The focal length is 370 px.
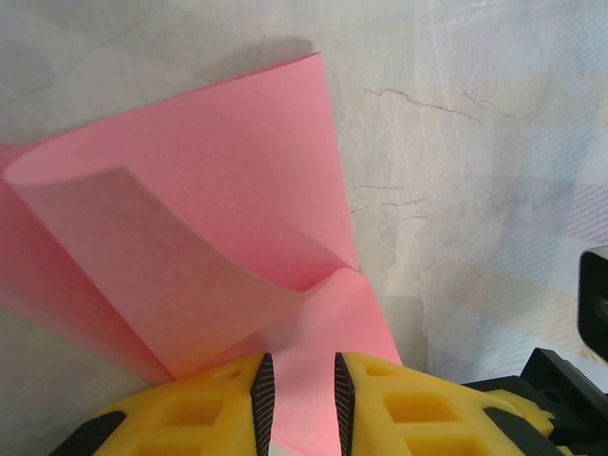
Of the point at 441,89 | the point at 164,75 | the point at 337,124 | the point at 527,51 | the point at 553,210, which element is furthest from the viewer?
the point at 553,210

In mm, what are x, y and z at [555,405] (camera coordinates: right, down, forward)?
(99, 68, 143)

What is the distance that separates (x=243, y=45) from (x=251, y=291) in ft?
0.166

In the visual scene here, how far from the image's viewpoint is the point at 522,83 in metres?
0.164

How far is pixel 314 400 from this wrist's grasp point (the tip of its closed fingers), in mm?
23

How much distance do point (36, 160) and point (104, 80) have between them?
15 mm

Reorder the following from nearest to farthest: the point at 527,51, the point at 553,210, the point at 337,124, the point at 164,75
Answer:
the point at 164,75
the point at 337,124
the point at 527,51
the point at 553,210

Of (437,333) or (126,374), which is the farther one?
(437,333)

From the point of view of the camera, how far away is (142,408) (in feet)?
0.212

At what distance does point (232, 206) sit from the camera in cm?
7.6

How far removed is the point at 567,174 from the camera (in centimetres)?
25.1

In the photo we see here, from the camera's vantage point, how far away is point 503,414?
0.200ft

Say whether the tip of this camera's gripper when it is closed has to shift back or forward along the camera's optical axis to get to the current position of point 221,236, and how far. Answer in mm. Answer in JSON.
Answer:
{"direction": "back", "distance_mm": 17}

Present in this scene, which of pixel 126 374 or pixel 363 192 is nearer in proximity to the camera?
pixel 126 374

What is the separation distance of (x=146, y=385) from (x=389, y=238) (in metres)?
0.080

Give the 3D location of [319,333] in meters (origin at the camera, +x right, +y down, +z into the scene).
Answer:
(0.006, 0.029, 0.104)

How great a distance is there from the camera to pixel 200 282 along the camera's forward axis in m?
0.075

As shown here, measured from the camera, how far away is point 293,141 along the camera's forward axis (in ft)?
0.271

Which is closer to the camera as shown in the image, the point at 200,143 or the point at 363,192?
the point at 200,143

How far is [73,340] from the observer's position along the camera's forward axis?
2.42 inches

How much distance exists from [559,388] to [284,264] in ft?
0.462

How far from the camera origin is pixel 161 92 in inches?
2.44

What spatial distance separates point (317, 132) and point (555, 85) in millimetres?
177

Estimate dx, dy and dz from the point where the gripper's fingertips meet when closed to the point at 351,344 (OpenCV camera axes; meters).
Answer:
(0.016, 0.001, 0.024)

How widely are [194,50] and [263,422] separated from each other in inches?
3.06

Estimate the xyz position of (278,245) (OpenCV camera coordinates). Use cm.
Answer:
(-0.5, 0.4, 8.7)

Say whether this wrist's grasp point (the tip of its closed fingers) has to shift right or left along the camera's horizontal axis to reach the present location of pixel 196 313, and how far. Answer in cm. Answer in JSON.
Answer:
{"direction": "left", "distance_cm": 2.2}
